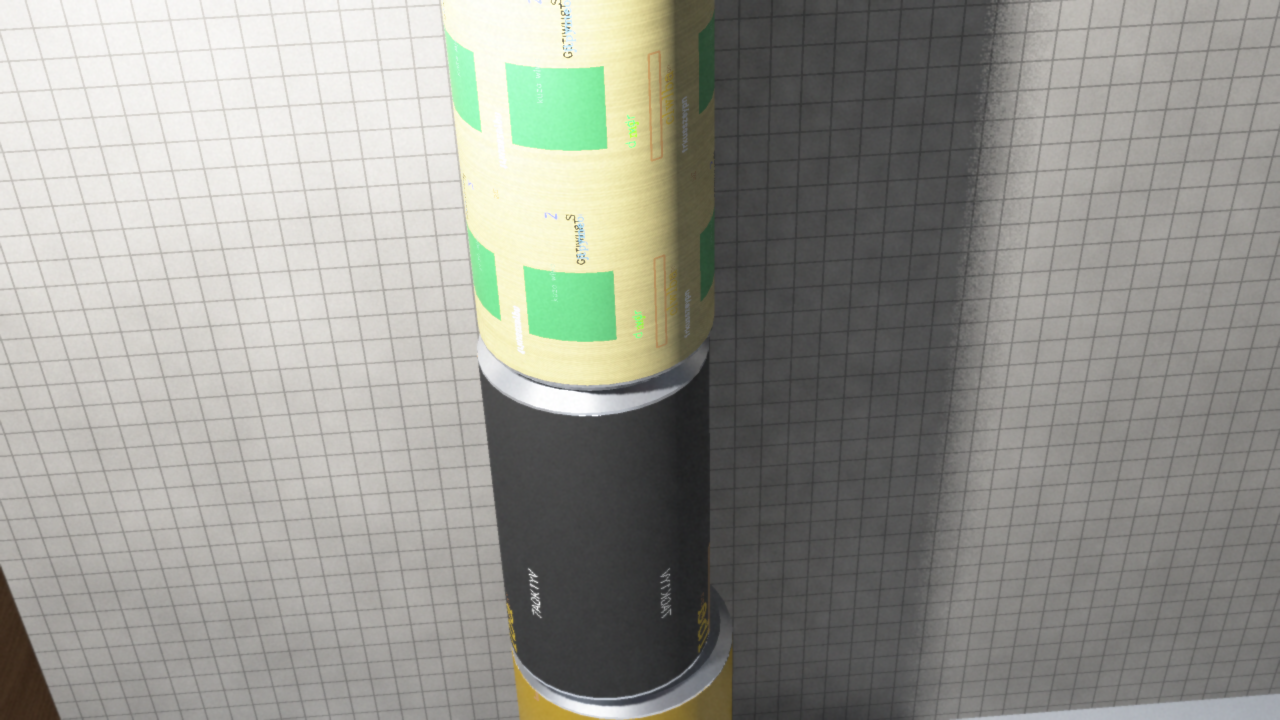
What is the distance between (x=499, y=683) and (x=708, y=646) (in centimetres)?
15.0

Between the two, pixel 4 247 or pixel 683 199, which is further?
pixel 4 247

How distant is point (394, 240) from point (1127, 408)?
0.272 m

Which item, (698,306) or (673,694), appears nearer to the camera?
(698,306)

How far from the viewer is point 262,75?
446mm

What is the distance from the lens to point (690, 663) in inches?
18.64

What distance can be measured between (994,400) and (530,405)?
21.0 cm

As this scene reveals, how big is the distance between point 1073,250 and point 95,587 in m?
0.376

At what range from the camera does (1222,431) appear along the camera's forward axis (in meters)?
0.557

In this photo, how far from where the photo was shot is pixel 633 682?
46.1 centimetres

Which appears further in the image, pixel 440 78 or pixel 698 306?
pixel 440 78

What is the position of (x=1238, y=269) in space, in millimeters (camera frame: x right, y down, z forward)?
(206, -31, 514)

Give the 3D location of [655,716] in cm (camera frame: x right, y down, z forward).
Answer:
(0.5, 11.3, 47.2)

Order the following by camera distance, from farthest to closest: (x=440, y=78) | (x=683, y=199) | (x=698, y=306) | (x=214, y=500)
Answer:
(x=214, y=500) > (x=440, y=78) > (x=698, y=306) > (x=683, y=199)

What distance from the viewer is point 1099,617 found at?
61.2 centimetres

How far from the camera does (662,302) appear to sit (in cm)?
38.4

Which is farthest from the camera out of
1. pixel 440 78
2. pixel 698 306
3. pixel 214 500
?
pixel 214 500

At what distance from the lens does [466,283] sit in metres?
0.494

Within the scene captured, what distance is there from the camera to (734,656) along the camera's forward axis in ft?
2.001

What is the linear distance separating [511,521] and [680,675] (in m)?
0.080

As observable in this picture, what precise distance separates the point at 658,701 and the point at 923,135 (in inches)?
7.79

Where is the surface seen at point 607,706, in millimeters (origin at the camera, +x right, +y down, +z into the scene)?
(-10, 109, 470)

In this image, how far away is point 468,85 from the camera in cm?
35.6
